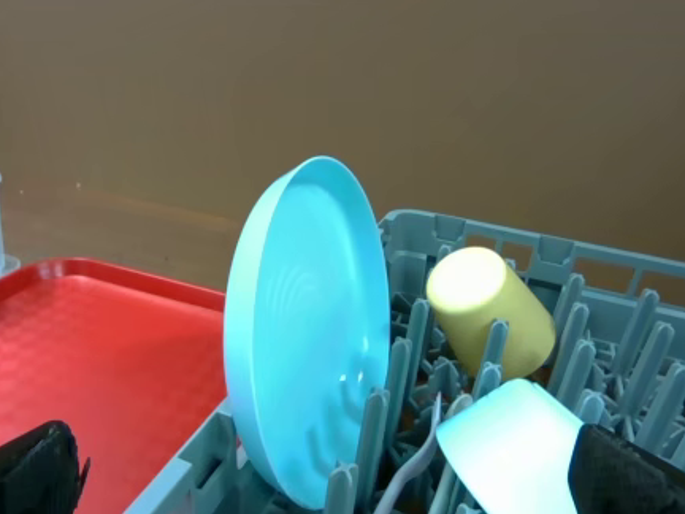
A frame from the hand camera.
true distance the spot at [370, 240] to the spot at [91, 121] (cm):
56.4
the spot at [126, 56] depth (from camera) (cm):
66.4
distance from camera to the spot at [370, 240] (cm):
34.4
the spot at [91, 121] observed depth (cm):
72.0
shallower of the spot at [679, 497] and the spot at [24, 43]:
spot at [679, 497]
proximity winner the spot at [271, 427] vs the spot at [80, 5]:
spot at [271, 427]
